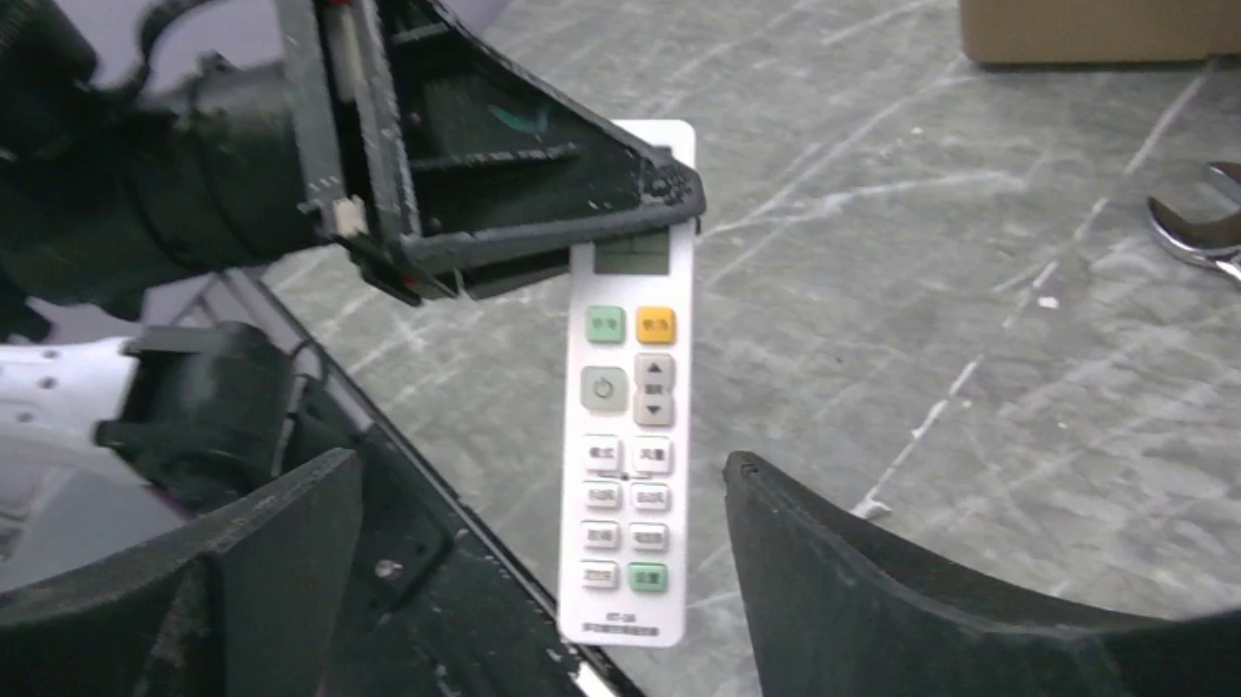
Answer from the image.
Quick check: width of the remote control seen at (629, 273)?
About 3.3 cm across.
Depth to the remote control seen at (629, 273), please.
Looks like 20.2 cm.
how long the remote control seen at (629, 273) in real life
I make the remote control seen at (629, 273) about 11.2 cm.
